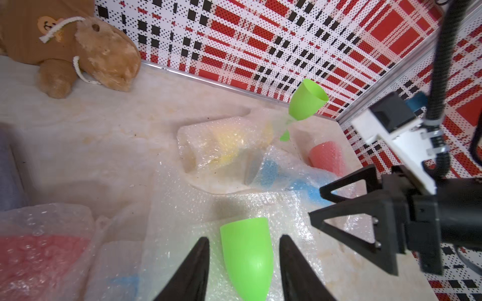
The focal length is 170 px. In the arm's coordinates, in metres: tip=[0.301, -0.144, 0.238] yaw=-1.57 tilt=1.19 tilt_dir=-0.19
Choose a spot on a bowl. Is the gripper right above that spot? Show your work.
Bowl: at (247, 257)
Where the gripper would land: (178, 276)
Gap right in the picture: about 0.079 m
Gap up in the picture: about 0.018 m
Picture right, in the arm's axes = (cos(yaw), sin(yaw)) = (cos(-1.57), sin(-1.57)) = (0.001, -1.000)
Picture up, in the arm's axes = (-sin(yaw), cos(yaw)) = (1.000, 0.001)
Move = gap right * picture right + gap up * picture up = 0.079 * (0.001, -1.000) + 0.018 * (1.000, 0.001) = (0.018, -0.079) m
New position = tip + move = (0.301, -0.144) + (0.018, -0.079) = (0.319, -0.223) m
Length of the move = sqrt(0.018^2 + (-0.079)^2) = 0.081 m
Lined up (within 0.02 m)? 0.081 >= 0.02, so no
